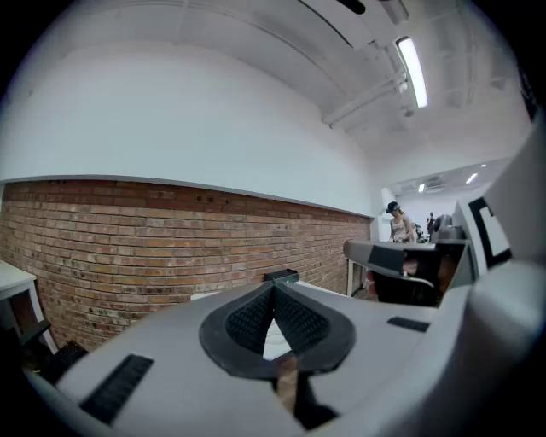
Looking at point <190, 200> and point <305, 118>, the camera sits closer to point <190, 200>.
From the lens, point <220, 148> is about 752mm away.
From point <305, 118> to point <325, 187> it is 944mm.
Point <284, 259> appears at a camera distance of 1115mm.
Comparing point <311, 169> and point <177, 253>, the smaller distance from the camera belongs to point <177, 253>.
The camera sees point <325, 187> at a depth of 1363mm.
